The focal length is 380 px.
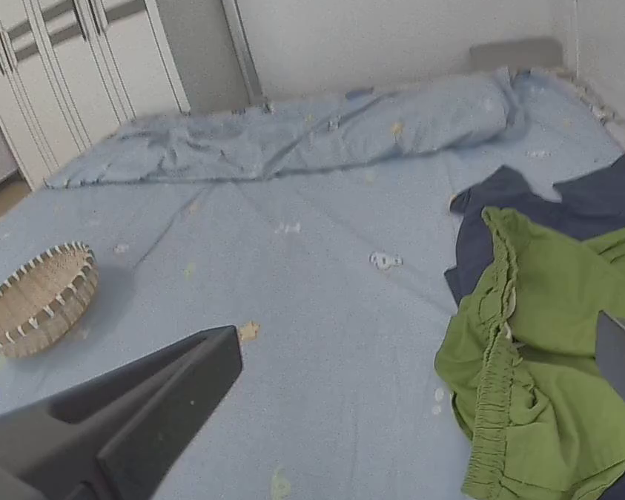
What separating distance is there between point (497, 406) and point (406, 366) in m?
0.150

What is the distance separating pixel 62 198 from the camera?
124.3 centimetres

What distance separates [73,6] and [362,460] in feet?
6.479

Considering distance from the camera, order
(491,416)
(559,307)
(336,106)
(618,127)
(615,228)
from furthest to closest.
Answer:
(336,106) → (618,127) → (615,228) → (559,307) → (491,416)

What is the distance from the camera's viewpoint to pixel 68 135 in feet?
6.285

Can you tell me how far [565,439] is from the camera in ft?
0.913

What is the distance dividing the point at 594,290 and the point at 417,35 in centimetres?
154.3

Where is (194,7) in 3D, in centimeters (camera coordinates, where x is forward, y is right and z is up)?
(152.2, -59.0, 104.5)

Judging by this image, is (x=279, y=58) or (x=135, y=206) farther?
(x=279, y=58)

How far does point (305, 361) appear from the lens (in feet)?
1.692

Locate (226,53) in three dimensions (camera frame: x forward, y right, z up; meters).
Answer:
(1.782, -0.471, 0.946)

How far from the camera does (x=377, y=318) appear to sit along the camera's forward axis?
0.532 metres

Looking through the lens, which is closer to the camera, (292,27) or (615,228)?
(615,228)

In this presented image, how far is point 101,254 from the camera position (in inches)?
34.51

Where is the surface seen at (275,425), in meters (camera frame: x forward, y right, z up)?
(0.458, -0.048, -0.205)

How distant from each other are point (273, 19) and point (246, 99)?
44.9 centimetres

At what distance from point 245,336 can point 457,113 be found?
2.157 feet

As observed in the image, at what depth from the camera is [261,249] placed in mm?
733

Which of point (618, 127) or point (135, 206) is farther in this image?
point (135, 206)

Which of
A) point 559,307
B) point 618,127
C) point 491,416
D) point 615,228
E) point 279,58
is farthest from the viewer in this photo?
point 279,58

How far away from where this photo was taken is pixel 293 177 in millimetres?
919

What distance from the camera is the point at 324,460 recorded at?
408 mm

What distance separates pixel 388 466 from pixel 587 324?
260mm
